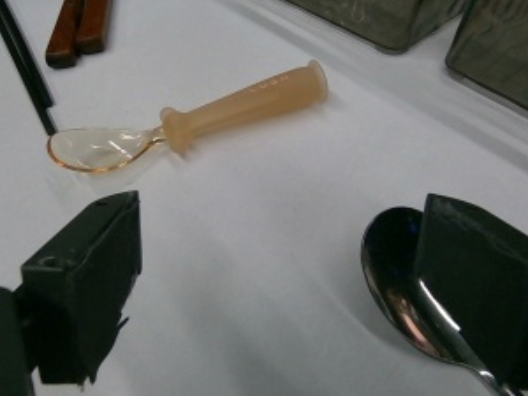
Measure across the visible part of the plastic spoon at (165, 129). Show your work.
Actual size ≈ 12.7 cm
Edges: (54, 161), (325, 85)
Apparent size = √((325 − 54)² + (161 − 85)²) = 281 px
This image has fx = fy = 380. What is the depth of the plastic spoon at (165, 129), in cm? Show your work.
Depth = focal length × actual size / apparent size = 380 × 12.7 / 281 = 17.2 cm
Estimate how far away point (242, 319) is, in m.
0.129
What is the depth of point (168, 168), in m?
0.173
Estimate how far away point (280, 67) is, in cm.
21.0
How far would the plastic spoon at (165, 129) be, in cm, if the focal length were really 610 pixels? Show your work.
Depth = focal length × actual size / apparent size = 610 × 12.7 / 281 = 27.6 cm
